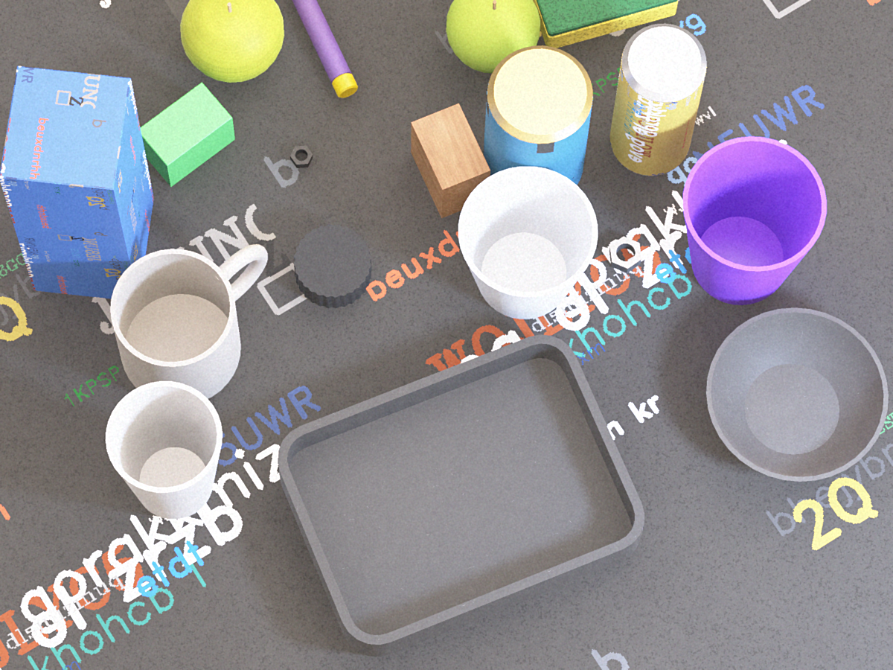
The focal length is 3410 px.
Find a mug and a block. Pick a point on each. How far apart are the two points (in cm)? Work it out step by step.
Mug: pixel (182, 317), depth: about 219.7 cm
Block: pixel (187, 134), depth: about 220.1 cm
Offset across the image: about 11.8 cm
Depth offset = 220.1 - 219.7 = 0.4 cm
Distance = sqrt(offset across the image^2 + depth offset^2) = sqrt(11.8^2 + 0.4^2) = 11.8 cm
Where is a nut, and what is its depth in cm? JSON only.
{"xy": [298, 151], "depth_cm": 223.5}
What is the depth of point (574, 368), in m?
2.16
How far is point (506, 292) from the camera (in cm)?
212.4
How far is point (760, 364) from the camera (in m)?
2.19
